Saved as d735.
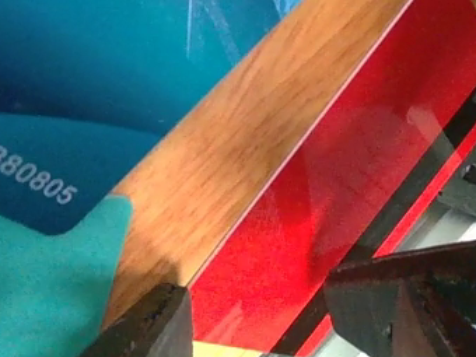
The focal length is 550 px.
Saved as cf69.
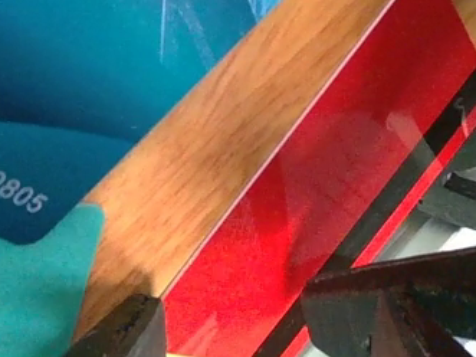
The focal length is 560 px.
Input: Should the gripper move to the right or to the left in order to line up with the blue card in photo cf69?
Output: left
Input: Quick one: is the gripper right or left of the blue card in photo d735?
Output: right
